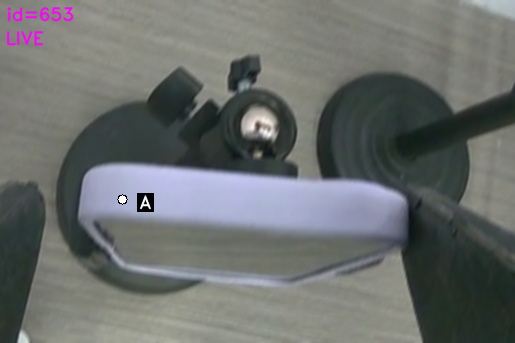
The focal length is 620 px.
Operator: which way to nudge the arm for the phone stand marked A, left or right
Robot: left
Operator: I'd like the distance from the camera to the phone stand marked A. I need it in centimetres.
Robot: ~11.7 cm
